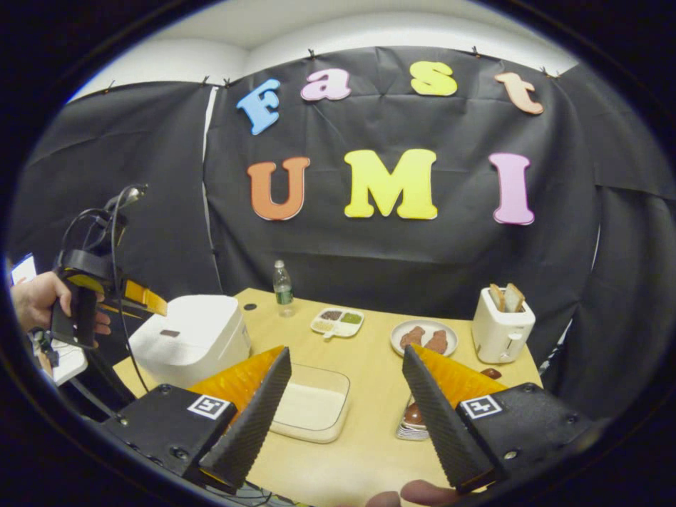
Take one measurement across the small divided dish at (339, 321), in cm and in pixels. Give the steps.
Real size: about 17.5 cm
Edge pixels: (311, 323), (361, 323)
Apparent size = 361 - 311 = 50 px
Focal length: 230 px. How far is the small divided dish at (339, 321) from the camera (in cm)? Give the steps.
Depth = focal length * real size / apparent size = 230 * 17.5 / 50 = 80.5 cm
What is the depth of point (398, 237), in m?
0.877
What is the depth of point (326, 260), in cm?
98.9
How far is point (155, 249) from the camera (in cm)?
87.8
